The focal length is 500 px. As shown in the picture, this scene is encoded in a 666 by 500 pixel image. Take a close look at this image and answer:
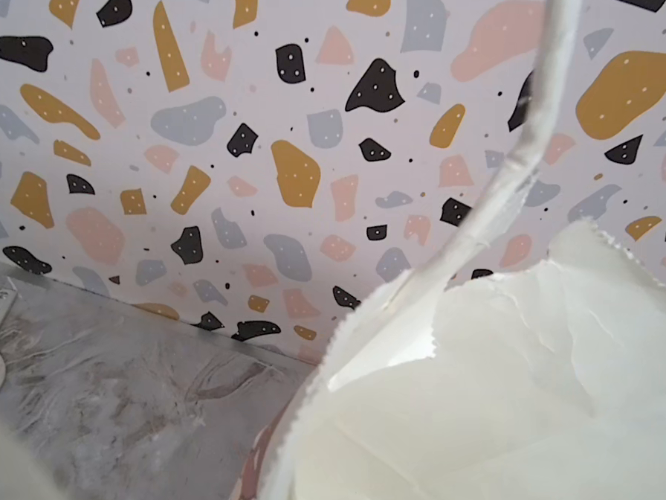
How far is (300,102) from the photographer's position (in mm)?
415

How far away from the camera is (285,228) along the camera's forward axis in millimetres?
475

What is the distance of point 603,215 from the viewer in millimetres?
469

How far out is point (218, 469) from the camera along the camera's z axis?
402 millimetres

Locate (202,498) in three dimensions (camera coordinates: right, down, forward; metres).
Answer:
(-0.108, 0.190, 0.379)

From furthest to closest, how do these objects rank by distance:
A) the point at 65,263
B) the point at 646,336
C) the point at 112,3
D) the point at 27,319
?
the point at 65,263
the point at 27,319
the point at 112,3
the point at 646,336

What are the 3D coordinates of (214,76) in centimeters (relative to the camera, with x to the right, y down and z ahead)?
(-9.7, -12.6, 40.2)

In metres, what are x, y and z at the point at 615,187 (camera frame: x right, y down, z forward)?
(0.234, -0.046, 0.456)

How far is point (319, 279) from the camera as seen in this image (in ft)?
1.667

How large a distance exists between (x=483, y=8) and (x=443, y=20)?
0.089 feet

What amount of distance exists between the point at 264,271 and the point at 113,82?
0.684ft

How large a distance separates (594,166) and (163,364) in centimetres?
41.3

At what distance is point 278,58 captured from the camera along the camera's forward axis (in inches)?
15.60

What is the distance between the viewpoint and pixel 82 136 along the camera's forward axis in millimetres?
425

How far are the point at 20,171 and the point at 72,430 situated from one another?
22.8 centimetres

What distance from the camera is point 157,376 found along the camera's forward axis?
0.447 metres

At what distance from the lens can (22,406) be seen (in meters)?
0.375

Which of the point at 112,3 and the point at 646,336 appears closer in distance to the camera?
the point at 646,336

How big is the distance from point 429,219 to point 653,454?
27.8 centimetres

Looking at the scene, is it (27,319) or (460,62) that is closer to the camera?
(460,62)

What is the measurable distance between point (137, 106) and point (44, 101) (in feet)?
0.257

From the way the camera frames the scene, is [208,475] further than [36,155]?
No

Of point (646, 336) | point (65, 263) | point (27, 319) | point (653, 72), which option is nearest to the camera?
point (646, 336)
